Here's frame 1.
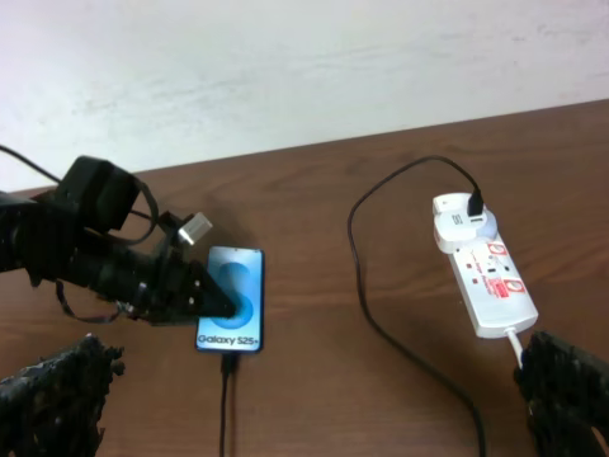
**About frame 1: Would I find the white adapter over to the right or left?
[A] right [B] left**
[A] right

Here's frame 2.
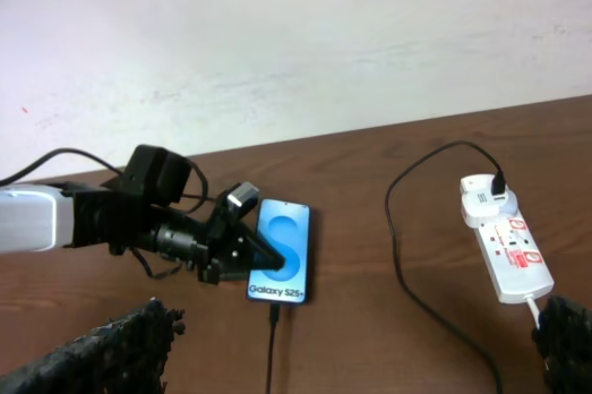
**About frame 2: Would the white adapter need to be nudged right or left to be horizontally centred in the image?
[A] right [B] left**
[B] left

